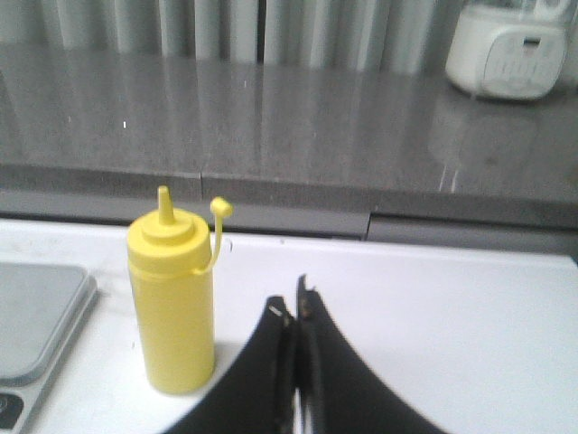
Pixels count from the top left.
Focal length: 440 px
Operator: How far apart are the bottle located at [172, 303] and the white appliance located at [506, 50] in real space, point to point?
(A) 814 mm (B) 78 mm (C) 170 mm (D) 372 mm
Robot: A
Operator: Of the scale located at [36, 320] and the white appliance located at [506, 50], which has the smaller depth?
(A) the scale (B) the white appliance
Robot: A
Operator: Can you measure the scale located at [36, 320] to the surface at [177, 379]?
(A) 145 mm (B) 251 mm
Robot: A
